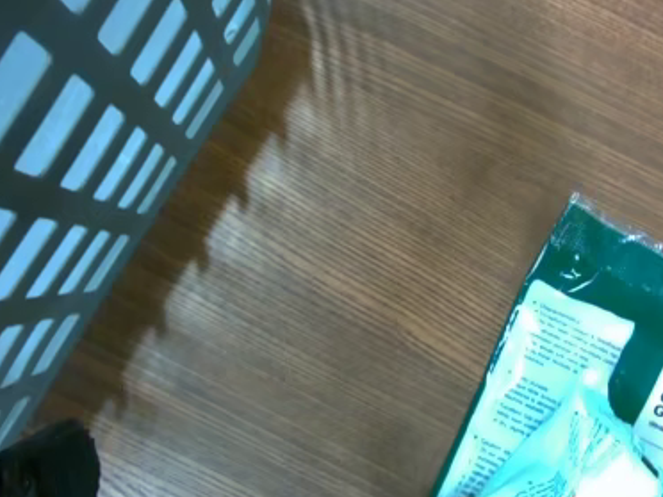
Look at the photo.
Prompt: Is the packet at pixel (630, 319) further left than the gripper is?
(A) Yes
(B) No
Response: B

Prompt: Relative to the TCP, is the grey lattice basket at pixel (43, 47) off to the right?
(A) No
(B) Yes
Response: A

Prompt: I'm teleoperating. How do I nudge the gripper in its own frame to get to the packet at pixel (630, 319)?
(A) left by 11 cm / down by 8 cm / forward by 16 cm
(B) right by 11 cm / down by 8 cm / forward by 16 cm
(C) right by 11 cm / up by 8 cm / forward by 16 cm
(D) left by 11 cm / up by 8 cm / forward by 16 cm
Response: B

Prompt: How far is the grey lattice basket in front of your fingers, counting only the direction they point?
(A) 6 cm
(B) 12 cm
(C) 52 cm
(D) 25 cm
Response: A

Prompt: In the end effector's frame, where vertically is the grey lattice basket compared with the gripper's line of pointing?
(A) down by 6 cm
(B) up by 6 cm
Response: B

